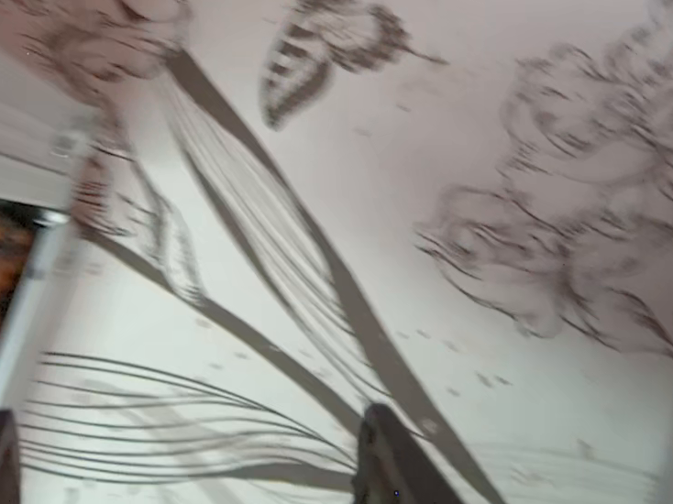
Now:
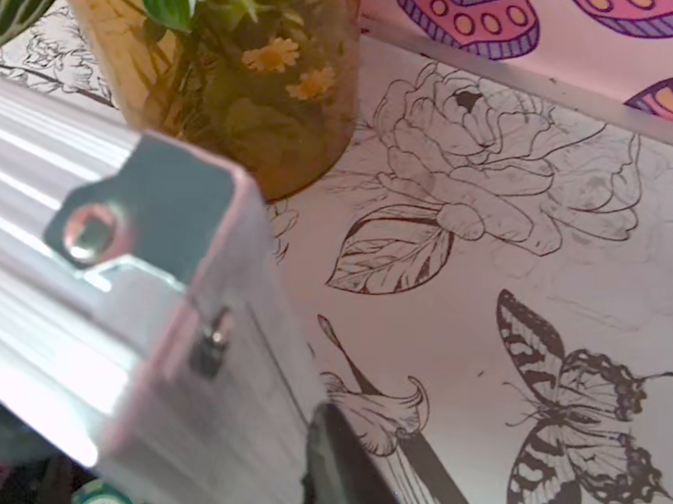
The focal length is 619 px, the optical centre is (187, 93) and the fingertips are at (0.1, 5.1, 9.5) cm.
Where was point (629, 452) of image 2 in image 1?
[380, 21]
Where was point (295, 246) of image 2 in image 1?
out of view
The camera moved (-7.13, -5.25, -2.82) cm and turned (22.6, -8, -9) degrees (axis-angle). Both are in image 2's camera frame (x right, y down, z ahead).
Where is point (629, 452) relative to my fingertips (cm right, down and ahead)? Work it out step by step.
In image 1: (380, 21)
Lens distortion: small
Corrected for the turn = (380, 21) rotated by (-22.6, 8, 9) degrees = (481, 315)
Parallax in x = 481 - 629 = -148 px
Pixels from centre = 481 - 187 = 294 px
Depth = (focal length × move right - pixels from centre × move ahead) / parallax = (619 × (-7.13) - 294 × (-2.82)) / (-148) = (-4413.47 - (-829.08)) / (-148) = -3584.39 / (-148) = 24.2 cm
Right of the camera ≈ 17.4 cm
Down from the camera ≈ 13.2 cm
From the fingertips = (right, down, depth) - fingertips = (17.4, 13.2, 24.2) - (0.1, 5.1, 9.5) = (17.3, 8.1, 14.7) cm
Would closing now pinch that exact spot? no
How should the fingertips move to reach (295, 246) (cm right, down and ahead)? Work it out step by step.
In image 1: out of view, so can't triangulate
Depth by eye ≈ 33.4 cm
Right of the camera ≈ 5.9 cm
Down from the camera ≈ 7.8 cm
From the fingertips = (right, down, depth) - fingertips = (5.9, 7.8, 33.4) - (0.1, 5.1, 9.5) = (5.8, 2.7, 23.9) cm
Would closing now pinch that exact spot? no
